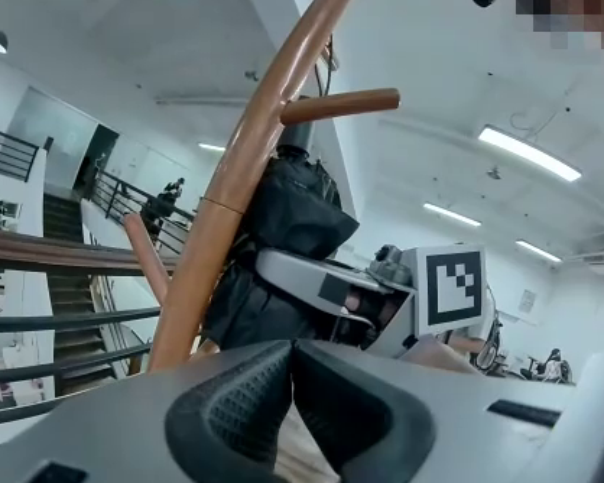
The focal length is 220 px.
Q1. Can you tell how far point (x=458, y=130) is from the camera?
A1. Approximately 2900 mm.

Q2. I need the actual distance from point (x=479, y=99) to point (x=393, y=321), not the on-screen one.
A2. Approximately 3605 mm.

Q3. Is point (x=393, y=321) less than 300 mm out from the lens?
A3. Yes.

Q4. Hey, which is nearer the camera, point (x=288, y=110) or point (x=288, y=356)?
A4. Point (x=288, y=356).

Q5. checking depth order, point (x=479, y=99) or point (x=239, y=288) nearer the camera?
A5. Point (x=239, y=288).

